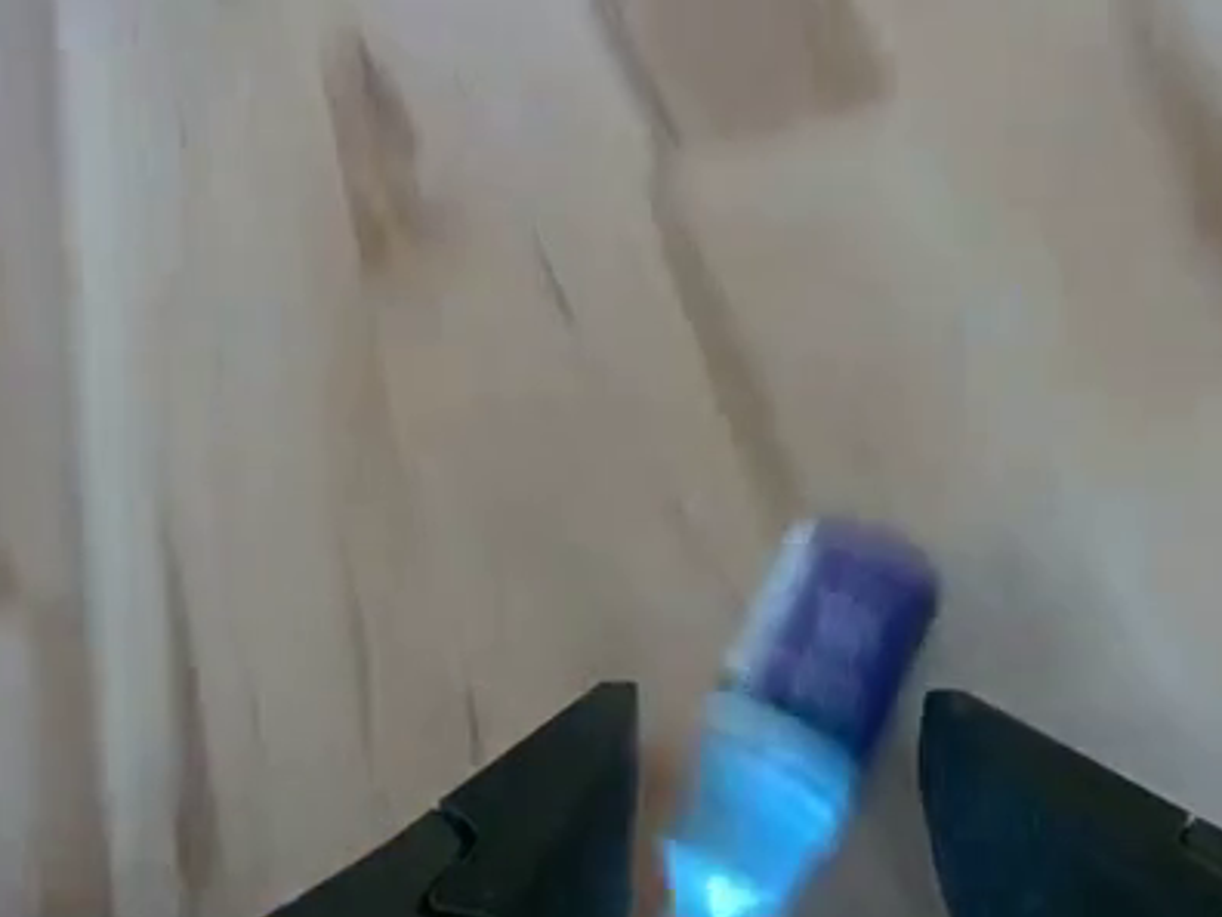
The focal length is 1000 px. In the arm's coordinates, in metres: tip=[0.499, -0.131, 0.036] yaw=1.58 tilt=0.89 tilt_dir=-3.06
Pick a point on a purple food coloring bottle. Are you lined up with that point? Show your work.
Purple food coloring bottle: pixel (794, 724)
Spot straight below the gripper: (798, 738)
Offset right in the image ≈ -0.001 m
Offset up in the image ≈ 0.000 m
Image right, in the arm's axes = (cos(yaw), sin(yaw)) = (cos(1.58), sin(1.58)) = (-0.009, 1.000)
Image up, in the arm's axes = (-sin(yaw), cos(yaw)) = (-1.000, -0.009)
Move = offset right × image right + offset up × image up = -0.001 × (-0.009, 1.000) + 0.000 × (-1.000, -0.009) = (0.000, -0.001) m
Target = tip + move = (0.499, -0.131) + (0.000, -0.001) = (0.499, -0.132) m
Distance to move = √(0.000² + (-0.001)²) = 0.001 m
Lined up (within 0.02 m)? 0.001 < 0.02, so yes
